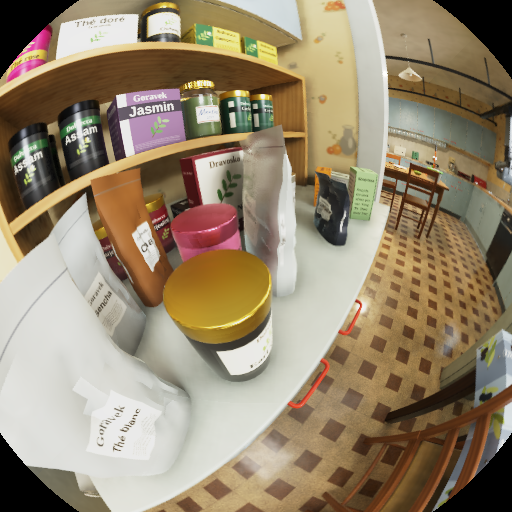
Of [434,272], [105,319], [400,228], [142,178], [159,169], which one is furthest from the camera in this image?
[400,228]

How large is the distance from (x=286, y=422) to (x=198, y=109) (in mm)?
1180

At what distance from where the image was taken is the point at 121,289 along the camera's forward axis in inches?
7.18

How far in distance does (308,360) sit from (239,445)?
111 millimetres

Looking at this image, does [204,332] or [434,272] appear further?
[434,272]

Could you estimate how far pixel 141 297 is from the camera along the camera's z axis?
22.6 centimetres

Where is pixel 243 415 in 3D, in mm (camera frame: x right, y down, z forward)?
(-11, 146, 128)

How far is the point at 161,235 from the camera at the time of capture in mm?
325

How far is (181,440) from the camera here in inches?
3.90

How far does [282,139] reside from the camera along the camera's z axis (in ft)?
0.422

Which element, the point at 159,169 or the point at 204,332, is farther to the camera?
the point at 159,169

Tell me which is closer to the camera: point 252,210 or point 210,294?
point 210,294

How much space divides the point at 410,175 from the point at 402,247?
90.4 cm

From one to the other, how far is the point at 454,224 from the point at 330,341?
13.819ft

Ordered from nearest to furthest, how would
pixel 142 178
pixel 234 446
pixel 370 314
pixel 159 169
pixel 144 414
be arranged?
pixel 144 414
pixel 234 446
pixel 142 178
pixel 159 169
pixel 370 314

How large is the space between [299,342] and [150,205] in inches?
12.31

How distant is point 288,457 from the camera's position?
49.0 cm

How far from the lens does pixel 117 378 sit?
0.068 metres

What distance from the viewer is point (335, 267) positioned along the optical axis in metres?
0.281

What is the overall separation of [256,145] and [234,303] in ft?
0.558

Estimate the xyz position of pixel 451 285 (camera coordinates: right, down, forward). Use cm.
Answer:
(194.2, 29.3, 111.6)

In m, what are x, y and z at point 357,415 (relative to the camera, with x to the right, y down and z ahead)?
(0.513, 0.806, 0.603)

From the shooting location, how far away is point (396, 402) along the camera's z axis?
0.586m
